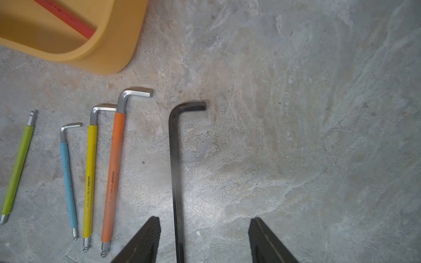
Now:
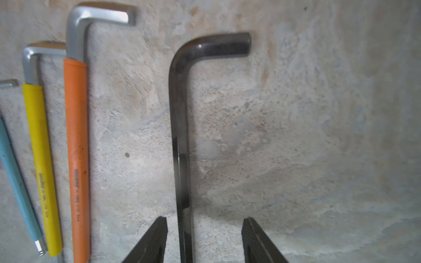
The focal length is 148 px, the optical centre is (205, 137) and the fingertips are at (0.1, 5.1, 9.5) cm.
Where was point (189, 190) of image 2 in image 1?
[180, 181]
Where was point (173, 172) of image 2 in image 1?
[170, 171]
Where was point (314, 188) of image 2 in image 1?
[246, 174]
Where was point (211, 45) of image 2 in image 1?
[188, 106]
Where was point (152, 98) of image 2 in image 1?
[159, 130]
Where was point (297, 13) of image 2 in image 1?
[225, 93]
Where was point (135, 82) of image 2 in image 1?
[150, 123]
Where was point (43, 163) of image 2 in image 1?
[91, 170]
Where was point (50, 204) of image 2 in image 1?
[90, 197]
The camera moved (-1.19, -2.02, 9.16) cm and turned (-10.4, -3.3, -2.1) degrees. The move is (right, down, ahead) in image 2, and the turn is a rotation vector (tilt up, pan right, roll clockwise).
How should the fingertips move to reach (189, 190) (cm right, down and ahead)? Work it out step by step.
Match in image 1: (180, 181)
Lens distortion: small
Corrected for the turn = (180, 181) rotated by (10.4, 3.3, 2.1) degrees = (188, 152)
Shift in y = 152 − 190 = -38 px
Pixels from centre = 152 − 137 = 15 px
Depth = (focal length × move down − pixels from centre × move ahead) ÷ shift = (148 × (-2.02) − 15 × 9.16) ÷ (-38) = (-298.96 − 137.4) ÷ (-38) = -436.36 ÷ (-38) = 11.5 cm
Right of the camera ≈ -1.2 cm
Down from the camera ≈ 3.9 cm
Offset = (right, down, depth) − fingertips = (-1.2, 3.9, 11.5) − (0.1, 5.1, 9.5) = (-1.3, -1.2, 2.0) cm
Between the fingers? no
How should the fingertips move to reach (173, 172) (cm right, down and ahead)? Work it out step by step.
Match in image 1: (170, 171)
Lens distortion: small
Corrected for the turn = (170, 171) rotated by (10.4, 3.3, 2.1) degrees = (179, 142)
Shift in y = 142 − 172 = -30 px
Pixels from centre = 142 − 137 = 5 px
Depth = (focal length × move down − pixels from centre × move ahead) ÷ shift = (148 × (-2.02) − 5 × 9.16) ÷ (-30) = (-298.96 − 45.8) ÷ (-30) = -344.76 ÷ (-30) = 11.5 cm
Right of the camera = (x − centre x) × depth ÷ focal length = (173 − 205) × 11.5 ÷ 148 = -2.5 cm
Down from the camera = (y − centre y) × depth ÷ focal length = (172 − 137) × 11.5 ÷ 148 = 2.7 cm
Offset = (right, down, depth) − fingertips = (-2.5, 2.7, 11.5) − (0.1, 5.1, 9.5) = (-2.6, -2.4, 2.0) cm
Between the fingers? no
